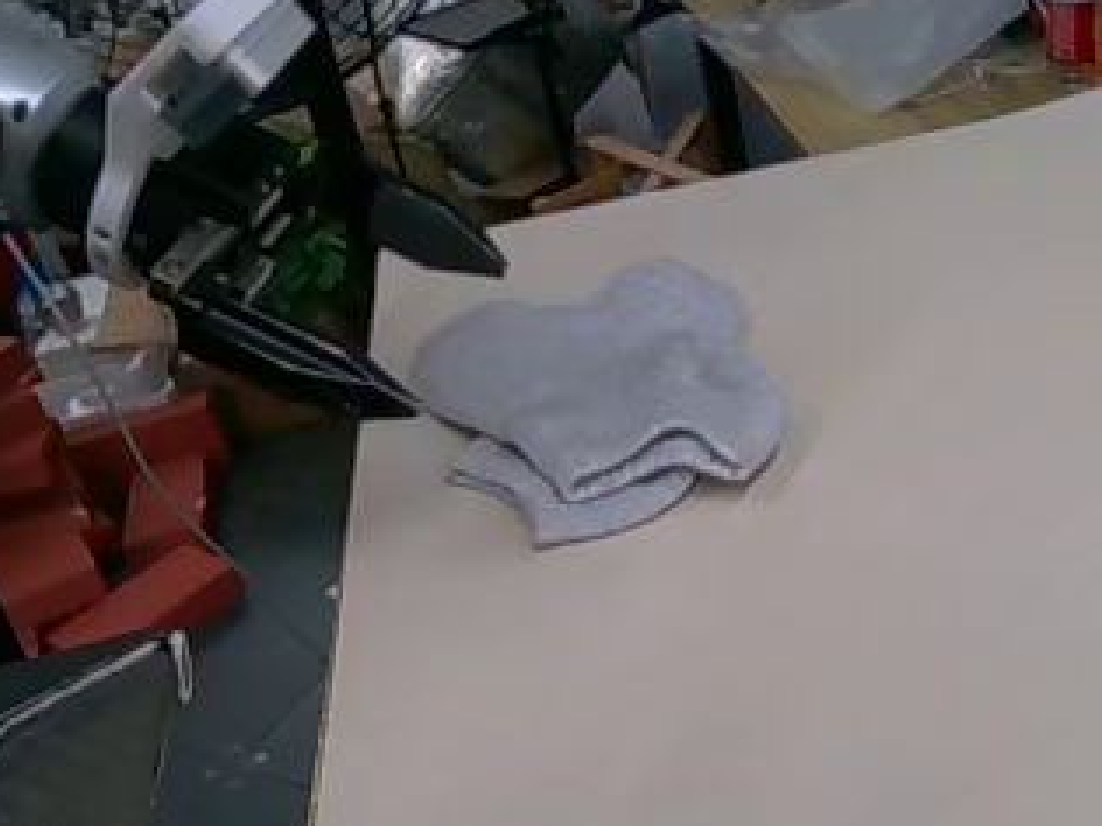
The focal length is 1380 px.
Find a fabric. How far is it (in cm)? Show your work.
Location: (617, 400)
Endpoints: (468, 453), (742, 339)
Apparent span = sqrt((742 - 468)**2 + (453 - 339)**2) = 297 px
True span ~ 11.2 cm
Depth = focal length * true span / apparent span = 1380 * 11.2 / 297 = 52.0 cm
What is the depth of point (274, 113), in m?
0.40
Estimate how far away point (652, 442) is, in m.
0.47
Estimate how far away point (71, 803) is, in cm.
8.2
